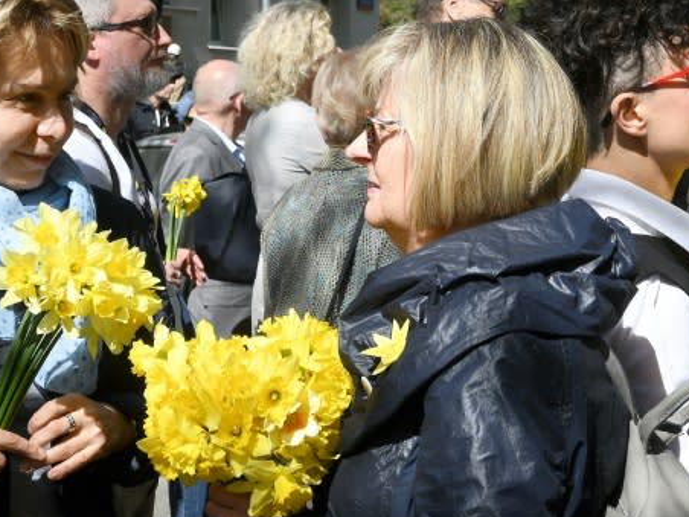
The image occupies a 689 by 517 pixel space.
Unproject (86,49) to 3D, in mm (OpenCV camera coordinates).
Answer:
(-581, -470, 3093)

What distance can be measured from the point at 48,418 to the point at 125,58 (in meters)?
2.39

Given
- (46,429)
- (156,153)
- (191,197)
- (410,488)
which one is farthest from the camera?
(156,153)

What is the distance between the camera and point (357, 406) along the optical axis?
2.36m

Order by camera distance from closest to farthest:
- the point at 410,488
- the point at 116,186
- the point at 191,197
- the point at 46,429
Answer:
the point at 410,488 → the point at 46,429 → the point at 116,186 → the point at 191,197

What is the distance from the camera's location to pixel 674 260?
288 centimetres

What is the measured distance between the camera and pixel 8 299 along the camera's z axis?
97.0 inches

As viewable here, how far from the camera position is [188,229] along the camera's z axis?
23.0 ft

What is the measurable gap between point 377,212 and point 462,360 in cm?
50

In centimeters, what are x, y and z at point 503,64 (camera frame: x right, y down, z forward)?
(28, -34, 241)

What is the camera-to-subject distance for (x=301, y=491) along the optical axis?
7.43 feet

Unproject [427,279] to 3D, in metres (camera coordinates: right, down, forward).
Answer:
(0.14, 0.03, 2.24)

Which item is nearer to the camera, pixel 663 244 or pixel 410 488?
pixel 410 488

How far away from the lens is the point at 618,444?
2.26 metres

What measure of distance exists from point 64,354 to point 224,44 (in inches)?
1124

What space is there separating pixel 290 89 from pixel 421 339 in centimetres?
437

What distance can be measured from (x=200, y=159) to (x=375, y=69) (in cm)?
481

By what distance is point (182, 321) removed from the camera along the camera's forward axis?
3.33m

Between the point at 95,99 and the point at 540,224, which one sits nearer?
the point at 540,224

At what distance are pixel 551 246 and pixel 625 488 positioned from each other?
426 mm

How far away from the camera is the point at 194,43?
2884 cm

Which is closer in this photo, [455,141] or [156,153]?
[455,141]

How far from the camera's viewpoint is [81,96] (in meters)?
4.83
